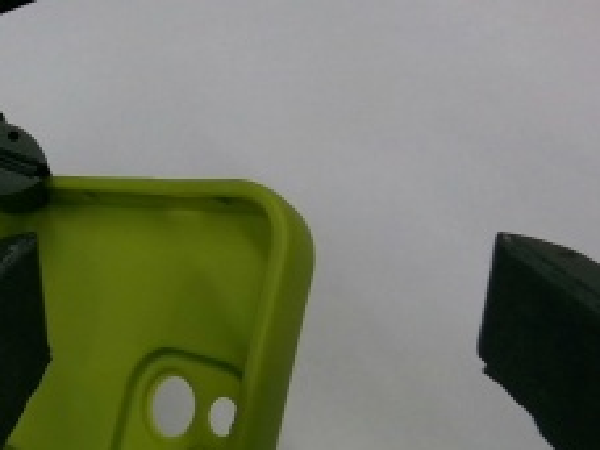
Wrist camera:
Q1. Need depth of point (293,193) from the camera. Give it in meters. Digits only.
A1. 0.312

Q2. What distance separates the case at (119,296) from point (453,280)? Give it in meters. Digits only. Write "absent" for anything that's not in the picture.
A2. 0.181

Q3. Find the distance between point (48,82) and the camera. Give it in meters. Digits only.
A3. 0.384

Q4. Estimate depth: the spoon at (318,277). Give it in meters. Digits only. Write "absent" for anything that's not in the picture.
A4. absent

